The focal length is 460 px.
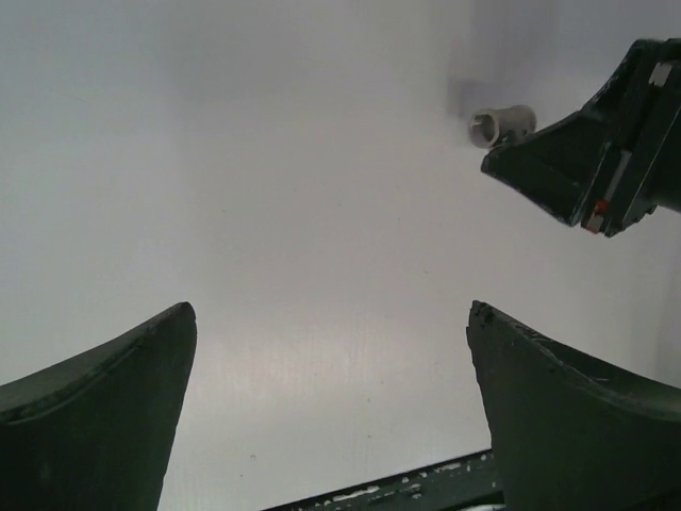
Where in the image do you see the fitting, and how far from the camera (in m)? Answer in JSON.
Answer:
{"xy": [498, 125], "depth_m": 0.299}

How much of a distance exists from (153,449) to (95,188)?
0.619ft

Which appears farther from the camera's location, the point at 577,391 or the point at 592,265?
the point at 592,265

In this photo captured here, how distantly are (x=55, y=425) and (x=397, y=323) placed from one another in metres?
0.290

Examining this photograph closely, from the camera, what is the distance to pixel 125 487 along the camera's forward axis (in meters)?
0.098

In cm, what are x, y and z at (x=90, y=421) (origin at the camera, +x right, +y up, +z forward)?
(-4.7, -3.1, 8.4)

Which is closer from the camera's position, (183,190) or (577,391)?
(577,391)

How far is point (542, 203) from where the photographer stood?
0.938 ft

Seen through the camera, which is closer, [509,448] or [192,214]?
[509,448]

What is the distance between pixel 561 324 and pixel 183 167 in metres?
0.351

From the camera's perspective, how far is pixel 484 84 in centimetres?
34.7

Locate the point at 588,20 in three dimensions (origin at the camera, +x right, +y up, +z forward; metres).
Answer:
(0.206, 0.195, 0.379)

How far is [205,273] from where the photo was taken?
0.937 ft

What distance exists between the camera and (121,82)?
0.252 m

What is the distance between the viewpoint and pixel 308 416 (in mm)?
330

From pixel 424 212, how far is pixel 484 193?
0.058m

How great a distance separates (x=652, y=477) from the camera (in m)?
0.063

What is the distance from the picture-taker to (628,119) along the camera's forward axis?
22.9 cm
